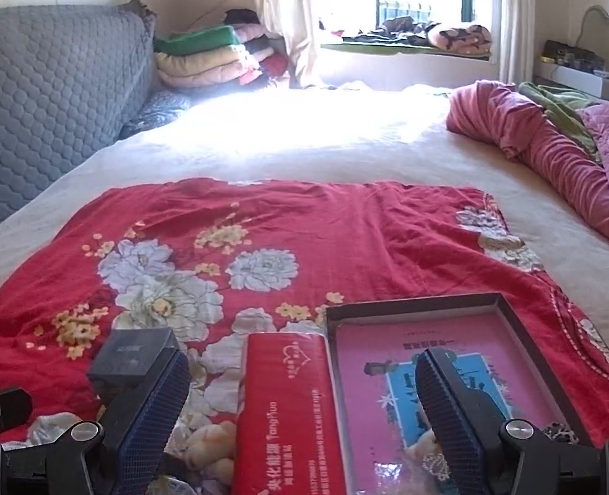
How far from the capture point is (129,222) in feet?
2.219

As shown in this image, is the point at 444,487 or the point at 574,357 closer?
the point at 444,487

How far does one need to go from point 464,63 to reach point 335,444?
10.440 feet

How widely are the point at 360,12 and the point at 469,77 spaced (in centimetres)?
121.4

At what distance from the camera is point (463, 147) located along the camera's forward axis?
1.039 m

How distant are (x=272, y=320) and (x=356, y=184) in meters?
0.438

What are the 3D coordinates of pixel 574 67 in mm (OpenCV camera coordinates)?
(2178, -1460, 2266)

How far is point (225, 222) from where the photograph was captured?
2.185ft

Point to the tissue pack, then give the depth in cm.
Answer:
[289,442], 22.9 cm

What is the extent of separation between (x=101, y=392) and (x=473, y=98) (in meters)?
1.179

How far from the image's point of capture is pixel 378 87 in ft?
9.170

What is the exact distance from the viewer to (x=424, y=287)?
48.8cm

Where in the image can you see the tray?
(518, 318)

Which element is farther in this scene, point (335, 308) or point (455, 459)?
point (335, 308)

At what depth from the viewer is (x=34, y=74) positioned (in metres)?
0.861

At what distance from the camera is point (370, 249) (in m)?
0.579

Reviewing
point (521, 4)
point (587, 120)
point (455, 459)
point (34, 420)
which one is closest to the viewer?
point (455, 459)

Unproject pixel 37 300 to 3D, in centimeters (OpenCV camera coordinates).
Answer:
(-40.4, 7.9, 47.2)

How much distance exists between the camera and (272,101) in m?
1.596
